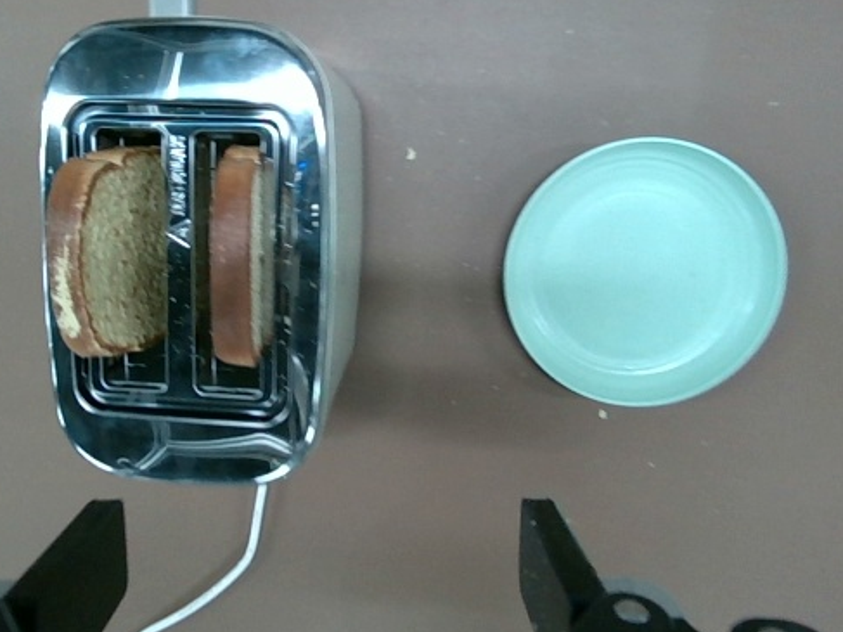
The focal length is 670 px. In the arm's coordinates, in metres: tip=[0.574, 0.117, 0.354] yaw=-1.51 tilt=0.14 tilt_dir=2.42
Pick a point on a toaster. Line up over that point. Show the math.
Toaster: at (175, 80)
Going straight down, the gripper lands at: (400, 252)
Error right in the picture: about -0.100 m
Error up in the picture: about 0.119 m
Picture right, in the arm's axes = (cos(yaw), sin(yaw)) = (cos(-1.51), sin(-1.51)) = (0.061, -0.998)
Picture up, in the arm's axes = (-sin(yaw), cos(yaw)) = (0.998, 0.061)
Move = error right * picture right + error up * picture up = -0.100 * (0.061, -0.998) + 0.119 * (0.998, 0.061) = (0.113, 0.107) m
New position = tip + move = (0.574, 0.117) + (0.113, 0.107) = (0.687, 0.224) m
Distance to move = sqrt(0.113^2 + 0.107^2) = 0.156 m
Lined up before moving (within 0.02 m)? 0.156 >= 0.02, so no
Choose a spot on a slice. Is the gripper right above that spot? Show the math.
Slice: at (106, 205)
Going straight down, the gripper lands at: (400, 252)
Error right in the picture: about -0.131 m
Error up in the picture: about 0.060 m
Picture right, in the arm's axes = (cos(yaw), sin(yaw)) = (cos(-1.51), sin(-1.51)) = (0.061, -0.998)
Picture up, in the arm's axes = (-sin(yaw), cos(yaw)) = (0.998, 0.061)
Move = error right * picture right + error up * picture up = -0.131 * (0.061, -0.998) + 0.060 * (0.998, 0.061) = (0.052, 0.134) m
New position = tip + move = (0.574, 0.117) + (0.052, 0.134) = (0.626, 0.251) m
Distance to move = sqrt(0.052^2 + 0.134^2) = 0.144 m
Lined up (within 0.02 m)? 0.144 >= 0.02, so no
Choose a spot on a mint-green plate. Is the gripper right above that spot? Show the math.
Mint-green plate: at (648, 260)
Going straight down, the gripper lands at: (400, 252)
Error right in the picture: about 0.185 m
Error up in the picture: about -0.005 m
Picture right, in the arm's axes = (cos(yaw), sin(yaw)) = (cos(-1.51), sin(-1.51)) = (0.061, -0.998)
Picture up, in the arm's axes = (-sin(yaw), cos(yaw)) = (0.998, 0.061)
Move = error right * picture right + error up * picture up = 0.185 * (0.061, -0.998) + (-0.005) * (0.998, 0.061) = (0.006, -0.185) m
New position = tip + move = (0.574, 0.117) + (0.006, -0.185) = (0.580, -0.068) m
Distance to move = sqrt(0.006^2 + (-0.185)^2) = 0.185 m
Lined up (within 0.02 m)? 0.185 >= 0.02, so no
